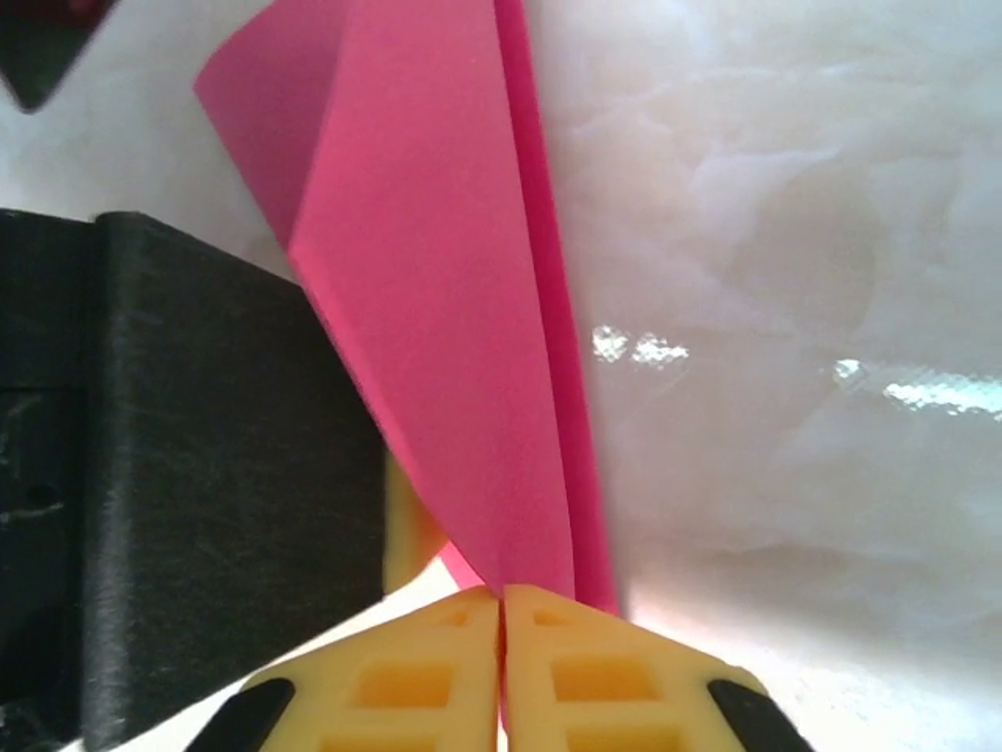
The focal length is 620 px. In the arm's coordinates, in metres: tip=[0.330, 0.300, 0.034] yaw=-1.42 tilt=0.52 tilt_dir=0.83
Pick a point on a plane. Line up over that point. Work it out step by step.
Plane: pixel (439, 298)
Going straight down, the gripper lands at: (549, 562)
Gap right in the image ≈ -0.011 m
Gap up in the image ≈ 0.048 m
Image right, in the arm's axes = (cos(yaw), sin(yaw)) = (cos(-1.42), sin(-1.42)) = (0.150, -0.989)
Image up, in the arm's axes = (-sin(yaw), cos(yaw)) = (0.989, 0.150)
Move = gap right × image right + gap up × image up = -0.011 × (0.150, -0.989) + 0.048 × (0.989, 0.150) = (0.046, 0.018) m
New position = tip + move = (0.330, 0.300) + (0.046, 0.018) = (0.376, 0.318) m
Distance to move = √(0.046² + 0.018²) = 0.049 m
Lined up before the move (within 0.02 m)? 0.049 ≥ 0.02, so no
